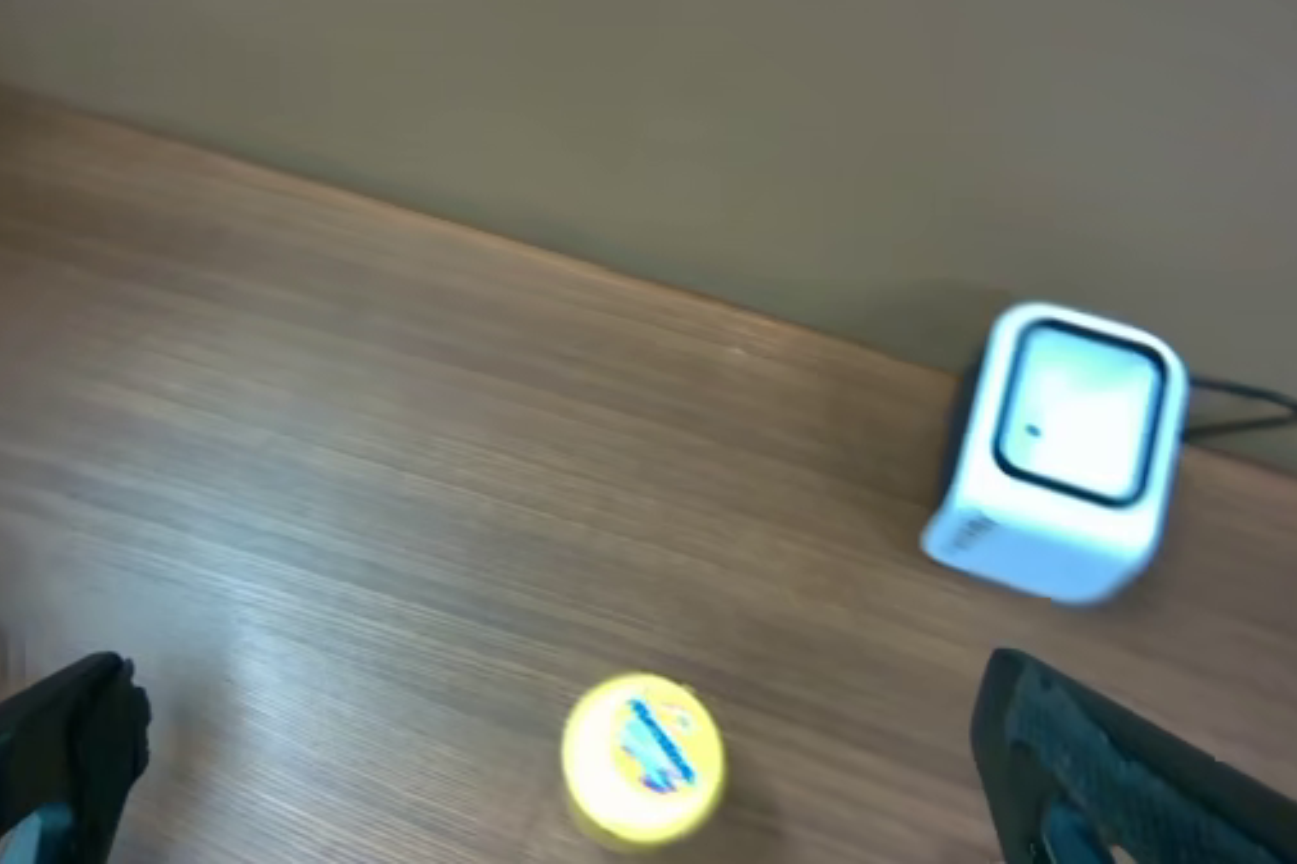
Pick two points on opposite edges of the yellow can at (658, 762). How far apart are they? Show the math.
Actual size ≈ 5.6 cm
Edges: (562, 762), (724, 762)
Apparent size = 724 − 562 = 162 px
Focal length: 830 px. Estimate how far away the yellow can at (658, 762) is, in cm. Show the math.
Depth = focal length × actual size ÷ apparent size = 830 × 5.6 ÷ 162 = 28.7 cm
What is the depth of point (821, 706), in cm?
39.3
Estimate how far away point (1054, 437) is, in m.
0.389
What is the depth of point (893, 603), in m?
0.420
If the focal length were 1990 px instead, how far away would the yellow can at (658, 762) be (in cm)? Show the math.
Depth = focal length × actual size ÷ apparent size = 1990 × 5.6 ÷ 162 = 68.8 cm
